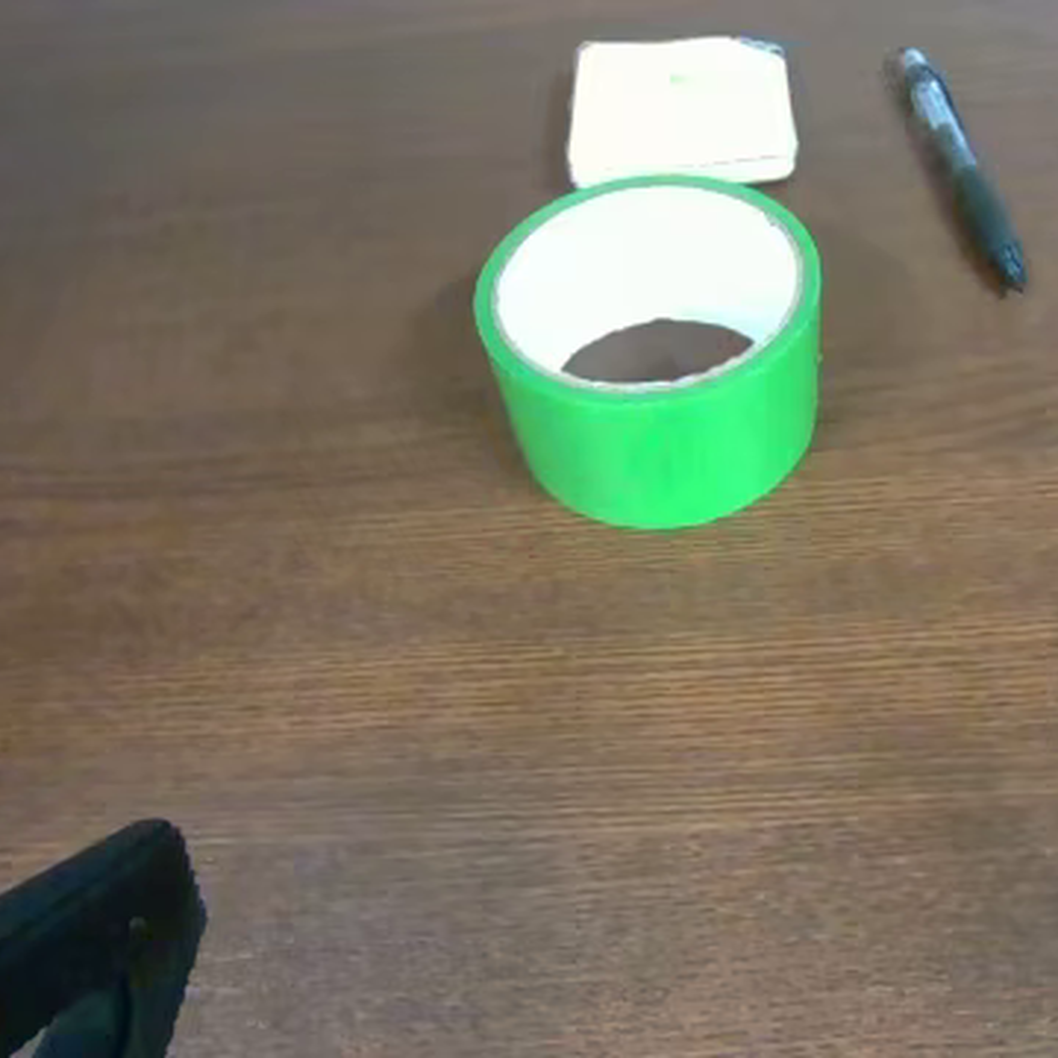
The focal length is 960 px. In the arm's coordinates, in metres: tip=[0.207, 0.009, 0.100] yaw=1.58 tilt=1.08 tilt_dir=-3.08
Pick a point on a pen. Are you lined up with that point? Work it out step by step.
Pen: at (921, 83)
Where the gripper would land, going straight down: (726, 1039)
Gap right in the image ≈ 0.083 m
Gap up in the image ≈ 0.318 m
Image right, in the arm's axes = (cos(yaw), sin(yaw)) = (cos(1.58), sin(1.58)) = (-0.009, 1.000)
Image up, in the arm's axes = (-sin(yaw), cos(yaw)) = (-1.000, -0.009)
Move = gap right * image right + gap up * image up = 0.083 * (-0.009, 1.000) + 0.318 * (-1.000, -0.009) = (-0.319, 0.080) m
Target = tip + move = (0.207, 0.009) + (-0.319, 0.080) = (-0.112, 0.089) m
Distance to move = sqrt((-0.319)^2 + 0.080^2) = 0.329 m
Lined up (within 0.02 m)? 0.329 >= 0.02, so no
